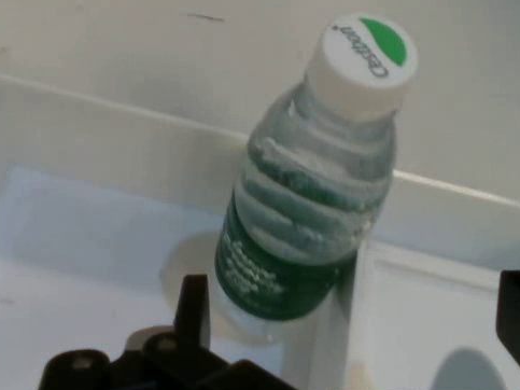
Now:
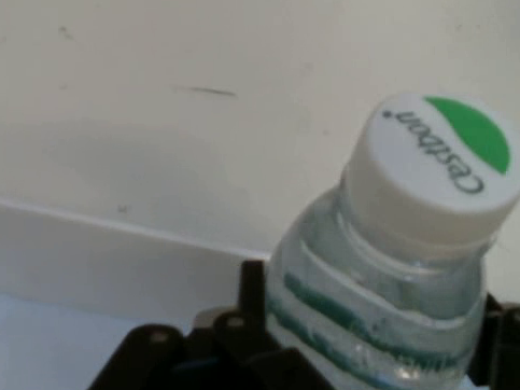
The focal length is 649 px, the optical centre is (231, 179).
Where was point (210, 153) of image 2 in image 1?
[203, 70]
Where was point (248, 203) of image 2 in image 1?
[232, 112]
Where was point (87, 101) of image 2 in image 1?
[100, 22]
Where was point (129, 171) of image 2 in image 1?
[135, 82]
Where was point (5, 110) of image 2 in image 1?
[31, 26]
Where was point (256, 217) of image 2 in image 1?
[238, 123]
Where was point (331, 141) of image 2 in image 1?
[303, 65]
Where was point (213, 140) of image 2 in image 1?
[206, 60]
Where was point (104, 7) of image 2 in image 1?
out of view
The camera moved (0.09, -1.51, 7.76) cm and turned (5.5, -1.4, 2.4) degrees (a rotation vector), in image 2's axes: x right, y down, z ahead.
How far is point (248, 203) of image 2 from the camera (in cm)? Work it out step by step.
Same point in image 1: (232, 112)
Lens distortion: small
Without the rotation = (232, 112) rotated by (-5.5, 1.4, -2.4) degrees = (246, 174)
Disparity in y = 174 - 203 = -29 px
Pixels from centre = 174 - 179 = -5 px
Depth = (focal length × move down - pixels from centre × move ahead) / disparity = (649 × (-1.51) - (-5) × 7.76) / (-29) = (-979.99 - (-38.8)) / (-29) = -941.19 / (-29) = 32.5 cm
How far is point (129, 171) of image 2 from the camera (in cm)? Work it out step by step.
Same point in image 1: (135, 82)
Lens distortion: small
Without the rotation = (135, 82) rotated by (-5.5, 1.4, -2.4) degrees = (149, 149)
Disparity in y = 149 - 171 = -22 px
Pixels from centre = 149 - 179 = -30 px
Depth = (focal length × move down - pixels from centre × move ahead) / disparity = (649 × (-1.51) - (-30) × 7.76) / (-22) = (-979.99 - (-232.8)) / (-22) = -747.19 / (-22) = 34.0 cm
